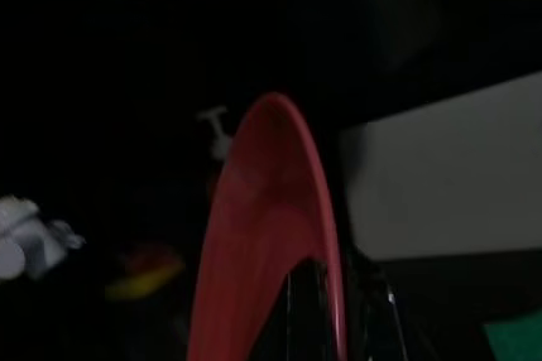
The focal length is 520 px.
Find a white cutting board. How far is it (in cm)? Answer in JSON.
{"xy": [451, 177], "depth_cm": 62.6}
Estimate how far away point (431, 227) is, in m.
0.646
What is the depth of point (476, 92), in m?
0.600
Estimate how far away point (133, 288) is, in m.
0.574
